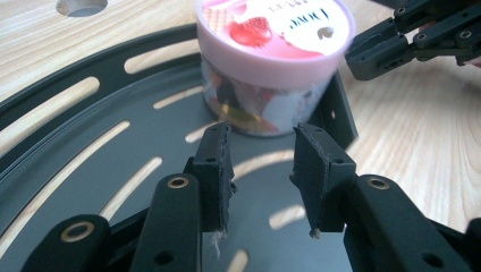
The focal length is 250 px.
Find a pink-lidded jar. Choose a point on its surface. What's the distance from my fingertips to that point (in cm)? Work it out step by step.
Where the fingertips would meet: at (261, 152), depth ≈ 11.4 cm
Pink-lidded jar: at (275, 42), depth ≈ 13.2 cm
Ahead = object depth − fingertip depth = 13.2 − 11.4 = 1.8 cm
Right of the fingertips ≈ 0.9 cm
Down from the fingertips ≈ -5.8 cm
Total distance = √(ahead² + right² + down²) = √(1.8² + 0.9² + (-5.8)²) = 6.1 cm
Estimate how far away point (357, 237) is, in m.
0.07
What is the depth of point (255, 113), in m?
0.16
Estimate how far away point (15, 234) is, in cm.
13.3
